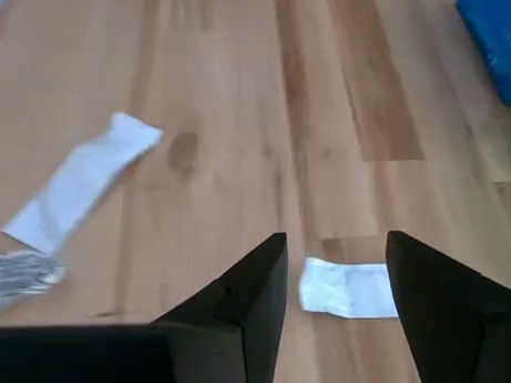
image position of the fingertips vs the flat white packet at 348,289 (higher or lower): higher
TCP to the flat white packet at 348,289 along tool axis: 6 cm
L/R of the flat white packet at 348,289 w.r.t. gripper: right
